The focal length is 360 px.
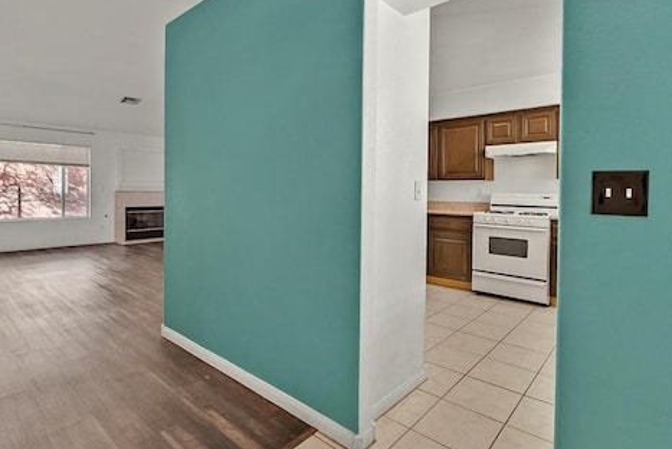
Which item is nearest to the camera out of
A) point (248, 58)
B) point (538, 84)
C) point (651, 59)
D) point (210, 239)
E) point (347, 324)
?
point (651, 59)

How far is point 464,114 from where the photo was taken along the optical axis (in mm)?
4857

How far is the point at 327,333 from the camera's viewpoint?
1906mm

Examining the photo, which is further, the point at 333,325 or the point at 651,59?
the point at 333,325

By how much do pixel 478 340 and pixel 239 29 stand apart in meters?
3.02

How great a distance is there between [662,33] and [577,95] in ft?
0.78

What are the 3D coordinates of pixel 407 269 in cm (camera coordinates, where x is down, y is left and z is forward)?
(27, -45, 222)

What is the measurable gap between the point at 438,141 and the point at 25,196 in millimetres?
8088

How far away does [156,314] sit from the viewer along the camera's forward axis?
146 inches

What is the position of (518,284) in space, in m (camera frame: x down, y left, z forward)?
(0.65, -2.07, 4.03)

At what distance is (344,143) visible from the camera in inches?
68.8

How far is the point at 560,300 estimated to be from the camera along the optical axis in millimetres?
1158

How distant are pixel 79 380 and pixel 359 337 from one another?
6.36 feet

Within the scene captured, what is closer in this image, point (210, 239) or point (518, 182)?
point (210, 239)

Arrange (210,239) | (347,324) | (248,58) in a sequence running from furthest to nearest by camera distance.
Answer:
(210,239) → (248,58) → (347,324)

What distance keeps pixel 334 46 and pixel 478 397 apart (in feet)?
7.20

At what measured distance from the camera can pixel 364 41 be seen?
1.62 metres

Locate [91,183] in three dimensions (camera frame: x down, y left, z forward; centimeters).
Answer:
(-95, 540, 802)

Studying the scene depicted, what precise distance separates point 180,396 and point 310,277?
3.74 ft

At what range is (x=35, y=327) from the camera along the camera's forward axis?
334 cm

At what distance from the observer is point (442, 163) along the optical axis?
5103mm

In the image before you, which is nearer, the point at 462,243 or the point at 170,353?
the point at 170,353

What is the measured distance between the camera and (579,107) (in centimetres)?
106
